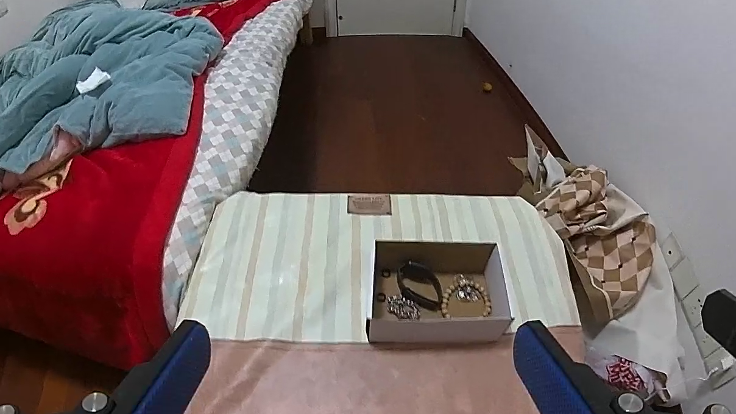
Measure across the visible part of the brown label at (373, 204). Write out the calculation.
Actual size ≈ 7.4 cm
Edges: (348, 204), (390, 204)
Apparent size = 390 - 348 = 42 px
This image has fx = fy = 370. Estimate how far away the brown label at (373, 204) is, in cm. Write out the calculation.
Depth = focal length * actual size / apparent size = 370 * 7.4 / 42 = 65.2 cm
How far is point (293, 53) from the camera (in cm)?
216.6
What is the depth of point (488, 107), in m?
1.73
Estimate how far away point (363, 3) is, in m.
2.17
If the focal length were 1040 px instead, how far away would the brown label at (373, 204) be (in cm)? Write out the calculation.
Depth = focal length * actual size / apparent size = 1040 * 7.4 / 42 = 183.2 cm
